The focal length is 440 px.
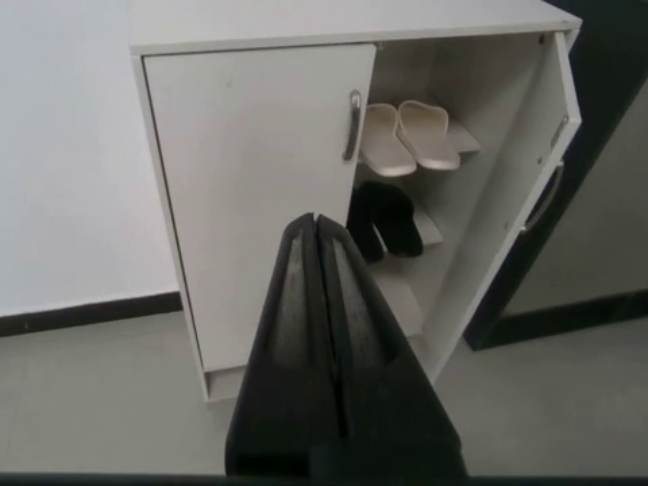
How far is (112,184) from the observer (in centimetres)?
79.8

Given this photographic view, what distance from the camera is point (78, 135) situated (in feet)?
2.353

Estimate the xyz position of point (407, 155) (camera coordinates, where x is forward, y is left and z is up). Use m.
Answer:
(0.658, -0.118, 0.126)

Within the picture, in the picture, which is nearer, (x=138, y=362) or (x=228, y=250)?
(x=228, y=250)

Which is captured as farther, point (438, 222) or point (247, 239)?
point (438, 222)

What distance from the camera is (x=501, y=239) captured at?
722 millimetres

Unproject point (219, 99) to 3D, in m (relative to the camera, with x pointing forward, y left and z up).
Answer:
(0.455, 0.109, 0.150)

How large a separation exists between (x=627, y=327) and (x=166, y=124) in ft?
4.192

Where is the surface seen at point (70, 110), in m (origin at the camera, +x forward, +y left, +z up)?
(0.684, 0.411, 0.217)

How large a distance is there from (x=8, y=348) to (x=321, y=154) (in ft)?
2.978

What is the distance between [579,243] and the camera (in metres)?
0.899

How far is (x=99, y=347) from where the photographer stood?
98.9cm

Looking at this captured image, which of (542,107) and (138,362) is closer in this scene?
(542,107)

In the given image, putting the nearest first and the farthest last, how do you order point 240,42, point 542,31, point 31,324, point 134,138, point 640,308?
1. point 240,42
2. point 542,31
3. point 134,138
4. point 31,324
5. point 640,308

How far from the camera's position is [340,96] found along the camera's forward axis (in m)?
0.499

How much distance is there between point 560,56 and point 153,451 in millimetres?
947

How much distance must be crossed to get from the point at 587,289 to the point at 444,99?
1.896ft

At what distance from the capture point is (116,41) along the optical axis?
638 millimetres

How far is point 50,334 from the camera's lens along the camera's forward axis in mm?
993

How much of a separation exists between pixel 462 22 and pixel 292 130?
0.218 meters

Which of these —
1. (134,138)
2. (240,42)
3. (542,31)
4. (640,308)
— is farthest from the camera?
(640,308)

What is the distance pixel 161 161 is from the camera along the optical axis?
18.74 inches

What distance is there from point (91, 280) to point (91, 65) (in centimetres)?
49.0
